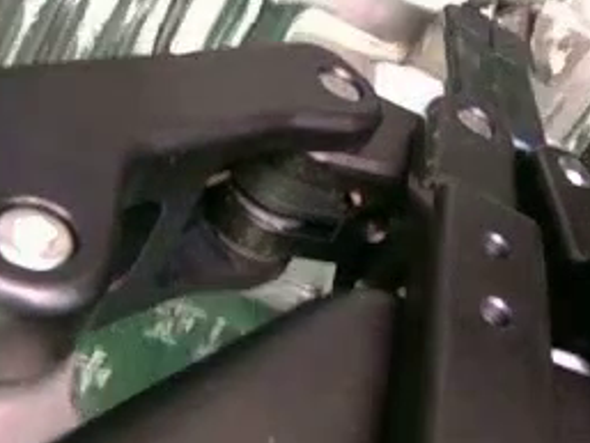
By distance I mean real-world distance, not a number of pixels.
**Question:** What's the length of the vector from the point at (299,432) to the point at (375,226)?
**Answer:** 0.05 m

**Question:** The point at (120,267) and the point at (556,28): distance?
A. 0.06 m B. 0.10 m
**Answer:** B. 0.10 m

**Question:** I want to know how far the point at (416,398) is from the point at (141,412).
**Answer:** 0.02 m

